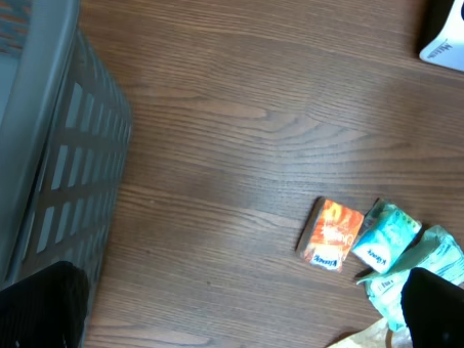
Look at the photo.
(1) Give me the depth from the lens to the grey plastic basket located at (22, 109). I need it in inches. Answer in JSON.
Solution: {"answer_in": 4.5}
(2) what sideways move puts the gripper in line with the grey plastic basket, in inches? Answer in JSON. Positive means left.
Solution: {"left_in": 3.0}
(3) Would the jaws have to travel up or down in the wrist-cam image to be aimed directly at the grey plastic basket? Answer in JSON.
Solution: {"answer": "up"}
